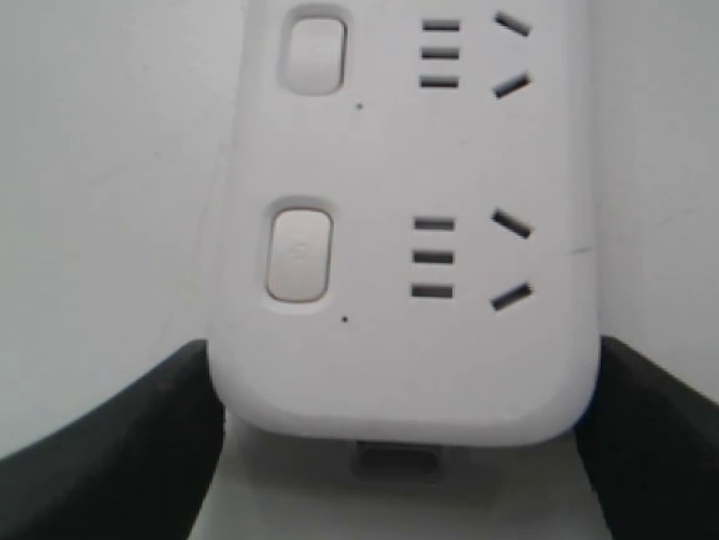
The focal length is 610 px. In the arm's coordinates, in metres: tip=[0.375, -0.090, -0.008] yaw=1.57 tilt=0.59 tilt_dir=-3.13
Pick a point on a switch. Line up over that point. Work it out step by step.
Switch: pixel (300, 231)
Going straight down, the gripper lands at: (405, 407)
Offset right in the image ~ -0.017 m
Offset up in the image ~ 0.029 m
Image right, in the arm's axes = (cos(yaw), sin(yaw)) = (cos(1.57), sin(1.57)) = (0.001, 1.000)
Image up, in the arm's axes = (-sin(yaw), cos(yaw)) = (-1.000, 0.001)
Move = offset right * image right + offset up * image up = -0.017 * (0.001, 1.000) + 0.029 * (-1.000, 0.001) = (-0.029, -0.017) m
Target = tip + move = (0.375, -0.090) + (-0.029, -0.017) = (0.346, -0.107) m
Distance to move = sqrt((-0.029)**2 + (-0.017)**2) = 0.034 m
Already lined up (within 0.02 m)? 0.034 >= 0.02, so no
